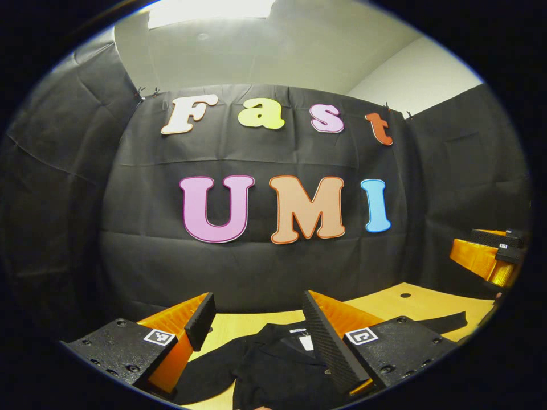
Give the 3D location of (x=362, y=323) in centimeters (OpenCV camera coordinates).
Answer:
(5.6, 8.0, 7.7)

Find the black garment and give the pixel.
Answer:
(271,364)

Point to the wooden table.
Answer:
(408,304)

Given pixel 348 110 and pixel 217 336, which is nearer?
pixel 217 336

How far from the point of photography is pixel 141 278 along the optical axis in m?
0.548

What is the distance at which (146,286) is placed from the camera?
1.788 feet

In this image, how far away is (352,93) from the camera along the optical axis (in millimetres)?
1796

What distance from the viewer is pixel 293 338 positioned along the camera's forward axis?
15.03 inches

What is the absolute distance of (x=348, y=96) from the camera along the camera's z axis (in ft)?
2.918

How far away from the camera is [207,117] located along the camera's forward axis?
74.0 cm

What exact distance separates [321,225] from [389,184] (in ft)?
1.596

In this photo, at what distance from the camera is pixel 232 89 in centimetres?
79.1

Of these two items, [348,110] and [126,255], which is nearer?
[126,255]

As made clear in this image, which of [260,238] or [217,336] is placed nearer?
[217,336]

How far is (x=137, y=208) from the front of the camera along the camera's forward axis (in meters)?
0.619

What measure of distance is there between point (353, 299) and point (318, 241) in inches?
14.74

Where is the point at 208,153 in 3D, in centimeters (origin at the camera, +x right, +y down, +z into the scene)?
(-27.6, -25.3, 70.9)

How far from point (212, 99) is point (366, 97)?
1.876m

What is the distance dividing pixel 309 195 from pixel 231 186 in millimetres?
316
